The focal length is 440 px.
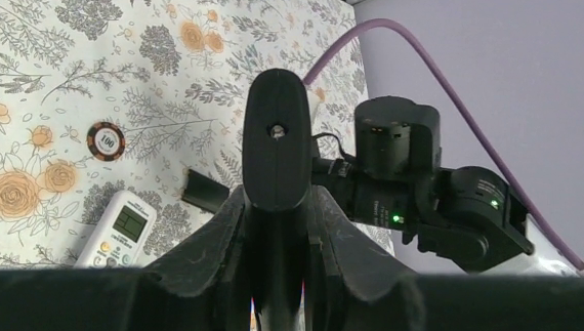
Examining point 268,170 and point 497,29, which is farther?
point 497,29

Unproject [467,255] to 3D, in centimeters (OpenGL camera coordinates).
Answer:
(14.4, -7.4, -36.6)

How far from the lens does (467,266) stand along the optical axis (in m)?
0.377

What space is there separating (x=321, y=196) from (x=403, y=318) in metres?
0.091

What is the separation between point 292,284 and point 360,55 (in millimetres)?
904

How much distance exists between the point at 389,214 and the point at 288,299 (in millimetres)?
292

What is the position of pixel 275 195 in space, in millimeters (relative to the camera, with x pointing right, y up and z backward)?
(-4, -6, -92)

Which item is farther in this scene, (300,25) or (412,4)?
(412,4)

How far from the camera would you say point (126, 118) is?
1.512 ft

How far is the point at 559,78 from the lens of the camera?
0.775m

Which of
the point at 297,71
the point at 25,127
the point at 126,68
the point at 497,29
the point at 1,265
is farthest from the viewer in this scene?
the point at 497,29

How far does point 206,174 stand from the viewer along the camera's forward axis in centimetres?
54.1

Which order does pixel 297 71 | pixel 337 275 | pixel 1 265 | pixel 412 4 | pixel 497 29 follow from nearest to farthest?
pixel 337 275 < pixel 1 265 < pixel 297 71 < pixel 497 29 < pixel 412 4

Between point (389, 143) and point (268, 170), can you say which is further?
point (389, 143)

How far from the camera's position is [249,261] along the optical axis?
0.334 feet

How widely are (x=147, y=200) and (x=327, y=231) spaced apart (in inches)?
15.76

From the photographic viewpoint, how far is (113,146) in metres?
0.441

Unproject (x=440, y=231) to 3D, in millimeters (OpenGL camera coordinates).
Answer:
(121, -53, -365)

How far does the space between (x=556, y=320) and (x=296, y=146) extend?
67 millimetres

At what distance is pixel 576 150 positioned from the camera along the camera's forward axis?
0.766 meters

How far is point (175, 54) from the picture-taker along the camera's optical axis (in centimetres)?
52.8

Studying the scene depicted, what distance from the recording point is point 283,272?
106 mm

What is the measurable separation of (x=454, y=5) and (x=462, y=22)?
3.9 cm
